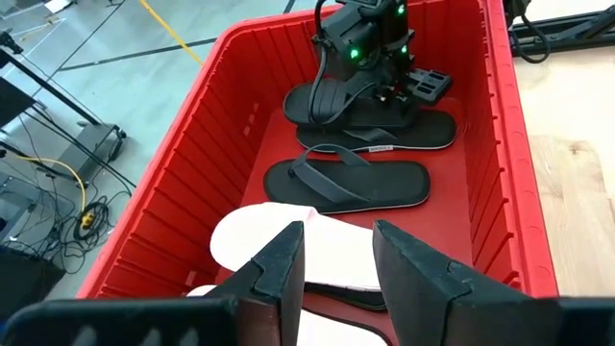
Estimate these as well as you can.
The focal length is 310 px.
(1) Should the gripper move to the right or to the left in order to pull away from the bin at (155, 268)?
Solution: Right
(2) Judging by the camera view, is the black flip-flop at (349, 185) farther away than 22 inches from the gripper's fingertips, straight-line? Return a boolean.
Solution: False
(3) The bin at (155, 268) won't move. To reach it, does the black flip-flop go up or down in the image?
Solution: Down
